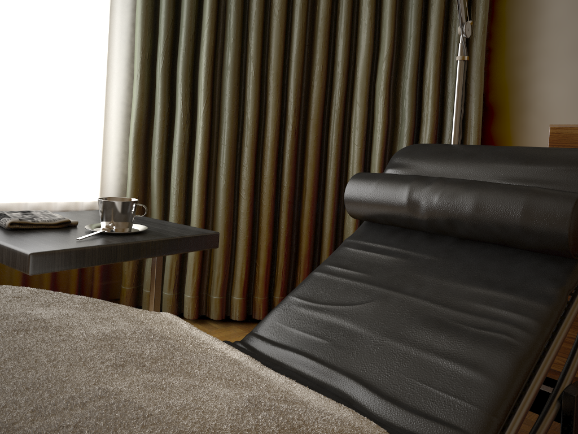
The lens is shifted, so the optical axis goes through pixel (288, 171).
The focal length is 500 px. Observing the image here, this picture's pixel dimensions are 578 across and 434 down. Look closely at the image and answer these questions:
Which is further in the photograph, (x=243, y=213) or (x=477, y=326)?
(x=243, y=213)

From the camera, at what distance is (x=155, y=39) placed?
86.1 inches

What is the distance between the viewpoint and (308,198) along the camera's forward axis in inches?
86.0

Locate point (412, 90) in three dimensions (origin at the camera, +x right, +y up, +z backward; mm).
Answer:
(522, 342, -2100)

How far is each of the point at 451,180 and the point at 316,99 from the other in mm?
1090

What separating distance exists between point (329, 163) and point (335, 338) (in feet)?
4.04

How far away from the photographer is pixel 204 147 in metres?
2.10

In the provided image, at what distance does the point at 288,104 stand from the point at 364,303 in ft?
3.99

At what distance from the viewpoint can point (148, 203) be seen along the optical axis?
2231 millimetres

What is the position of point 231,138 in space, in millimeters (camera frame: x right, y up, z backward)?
(-244, 143, -2104)

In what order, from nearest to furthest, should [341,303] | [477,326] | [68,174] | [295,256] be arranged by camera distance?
1. [477,326]
2. [341,303]
3. [68,174]
4. [295,256]

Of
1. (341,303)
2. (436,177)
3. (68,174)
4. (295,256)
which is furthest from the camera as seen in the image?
(295,256)

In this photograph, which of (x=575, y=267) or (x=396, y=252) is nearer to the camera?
(x=575, y=267)

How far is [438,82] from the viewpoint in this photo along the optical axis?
2.10 metres

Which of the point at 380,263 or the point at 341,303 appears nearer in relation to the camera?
the point at 341,303

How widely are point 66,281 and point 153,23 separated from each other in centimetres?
116

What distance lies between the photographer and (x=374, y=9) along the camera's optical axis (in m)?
2.13

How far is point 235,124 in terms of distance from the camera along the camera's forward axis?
6.95ft

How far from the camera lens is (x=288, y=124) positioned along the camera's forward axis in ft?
7.04

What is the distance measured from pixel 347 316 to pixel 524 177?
0.52 metres

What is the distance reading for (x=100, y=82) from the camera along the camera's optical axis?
2155 mm

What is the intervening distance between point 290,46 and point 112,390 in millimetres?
1861

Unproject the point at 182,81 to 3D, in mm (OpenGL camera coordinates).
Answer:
(-452, 382, -2107)
